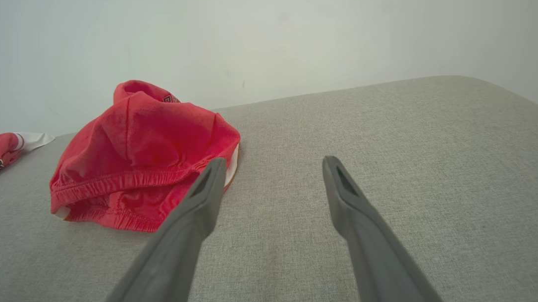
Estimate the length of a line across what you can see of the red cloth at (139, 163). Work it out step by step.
True span ≈ 15.3 cm
Endpoints: (91, 220), (191, 104)
Span in pixels = √((191 - 91)² + (220 - 104)²) = 153 px
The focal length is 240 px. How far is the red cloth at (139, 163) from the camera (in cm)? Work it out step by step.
Distance from the camera = focal length × true span / span in pixels = 240 × 15.3 / 153 = 24.0 cm
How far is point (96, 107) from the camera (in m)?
0.692
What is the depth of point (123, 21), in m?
0.573
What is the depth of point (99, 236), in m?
0.241
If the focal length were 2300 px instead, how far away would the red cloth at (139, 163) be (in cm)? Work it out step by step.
Distance from the camera = focal length × true span / span in pixels = 2300 × 15.3 / 153 = 230.0 cm
